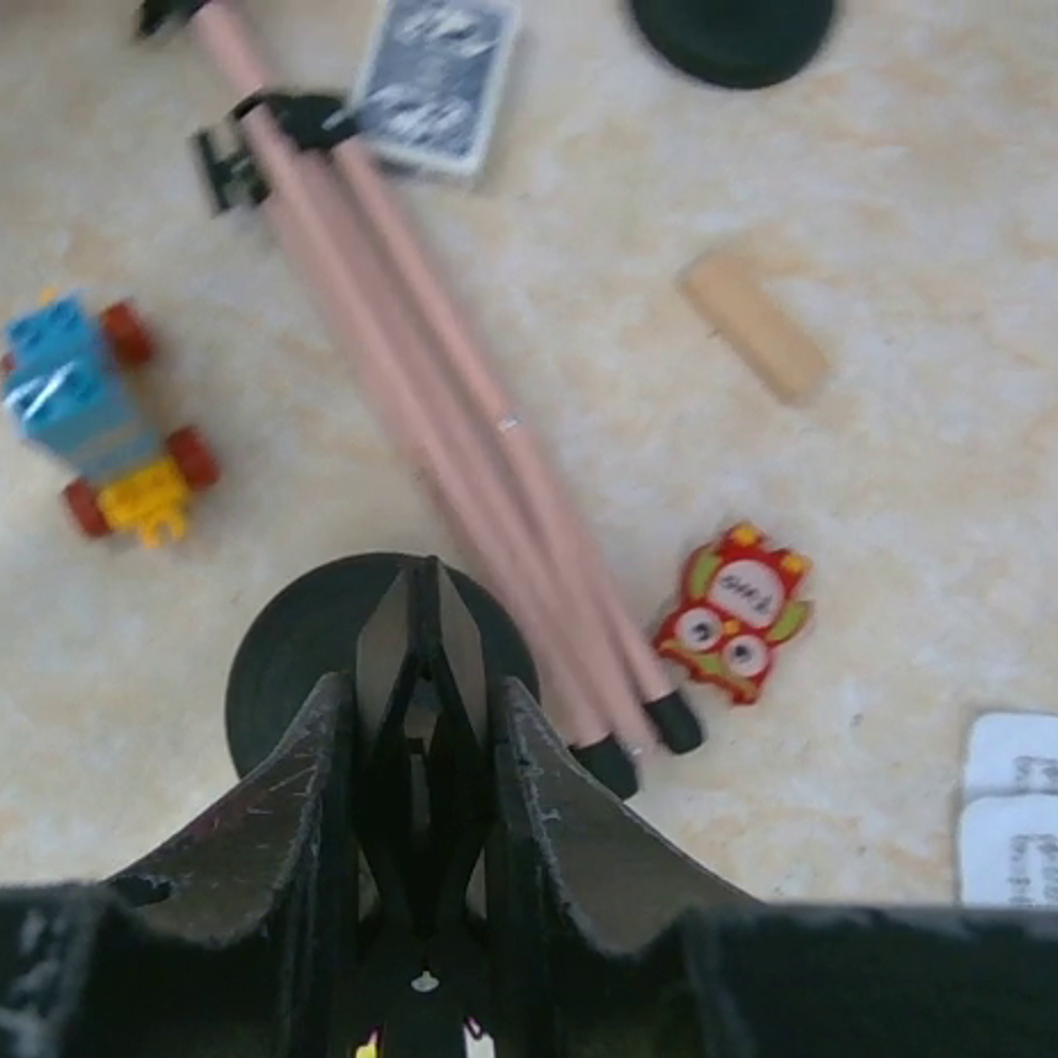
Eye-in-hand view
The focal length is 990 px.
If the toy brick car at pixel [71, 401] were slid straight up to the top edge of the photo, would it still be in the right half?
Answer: No.
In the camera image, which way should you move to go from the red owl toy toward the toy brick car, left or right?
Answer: Left.
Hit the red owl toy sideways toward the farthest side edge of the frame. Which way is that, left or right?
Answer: Left.
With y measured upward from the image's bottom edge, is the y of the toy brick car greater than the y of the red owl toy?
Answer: Yes.
